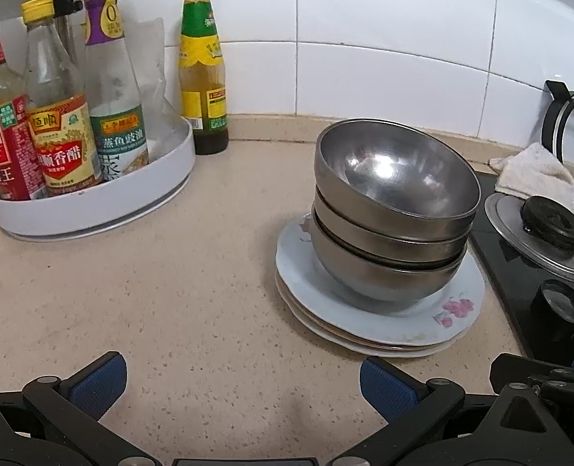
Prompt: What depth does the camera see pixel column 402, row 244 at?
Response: 17.5 centimetres

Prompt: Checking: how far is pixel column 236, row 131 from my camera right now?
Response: 56.0 centimetres

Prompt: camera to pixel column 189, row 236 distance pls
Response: 33.6 centimetres

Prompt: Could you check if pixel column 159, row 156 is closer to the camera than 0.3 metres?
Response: nope

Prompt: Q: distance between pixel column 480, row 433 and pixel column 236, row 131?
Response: 55.4 centimetres

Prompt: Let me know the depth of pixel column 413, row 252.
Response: 17.8 centimetres

